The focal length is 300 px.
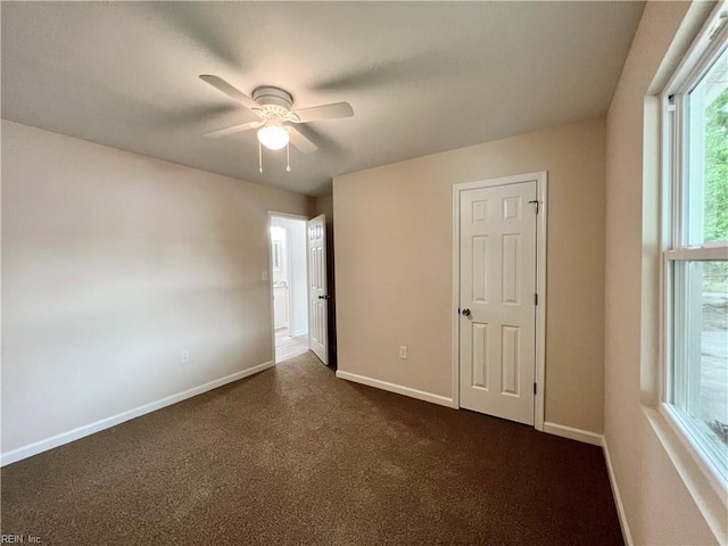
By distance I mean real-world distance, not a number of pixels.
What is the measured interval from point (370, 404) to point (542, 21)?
287 centimetres

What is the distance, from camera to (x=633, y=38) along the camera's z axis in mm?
1303

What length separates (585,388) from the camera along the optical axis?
214 centimetres

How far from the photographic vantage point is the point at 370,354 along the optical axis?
3.27 metres

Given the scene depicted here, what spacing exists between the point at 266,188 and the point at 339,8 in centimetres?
286

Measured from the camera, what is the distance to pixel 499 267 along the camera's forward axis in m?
2.44

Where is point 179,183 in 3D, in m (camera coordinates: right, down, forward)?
(-1.83, -0.89, 2.95)

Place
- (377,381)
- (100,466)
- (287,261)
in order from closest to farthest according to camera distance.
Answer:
1. (100,466)
2. (377,381)
3. (287,261)

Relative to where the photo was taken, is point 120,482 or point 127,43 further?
point 120,482

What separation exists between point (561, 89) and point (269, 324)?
3625mm

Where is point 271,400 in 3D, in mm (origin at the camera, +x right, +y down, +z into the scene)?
(-905, 1249, 2904)

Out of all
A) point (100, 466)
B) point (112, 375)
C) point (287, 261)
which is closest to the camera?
point (100, 466)

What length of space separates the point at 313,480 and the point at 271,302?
7.91ft

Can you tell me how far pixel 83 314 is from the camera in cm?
235

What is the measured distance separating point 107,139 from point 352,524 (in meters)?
3.15

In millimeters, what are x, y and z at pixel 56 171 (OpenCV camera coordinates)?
(-2291, -758, 2215)

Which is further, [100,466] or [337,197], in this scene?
[337,197]

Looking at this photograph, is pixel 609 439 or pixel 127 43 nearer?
pixel 127 43

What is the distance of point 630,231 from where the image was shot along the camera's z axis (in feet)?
4.52

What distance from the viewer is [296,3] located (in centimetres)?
114

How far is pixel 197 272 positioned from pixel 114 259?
708mm

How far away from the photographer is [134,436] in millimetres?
2342

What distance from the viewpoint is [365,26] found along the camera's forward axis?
125 cm
